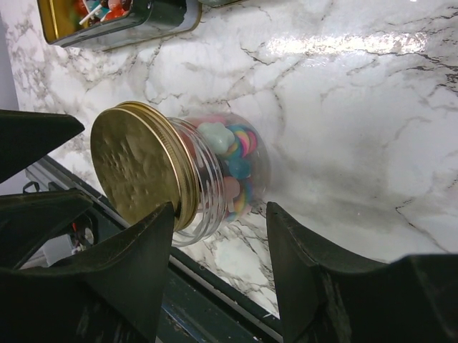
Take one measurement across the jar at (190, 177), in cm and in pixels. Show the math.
True size ≈ 11.7 cm
Edges: (95, 166), (266, 187)
Size in pixels = √((266 - 95)² + (187 - 166)²) = 172 px
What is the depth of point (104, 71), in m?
0.321
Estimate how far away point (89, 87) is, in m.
0.355
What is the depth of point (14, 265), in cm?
14.7
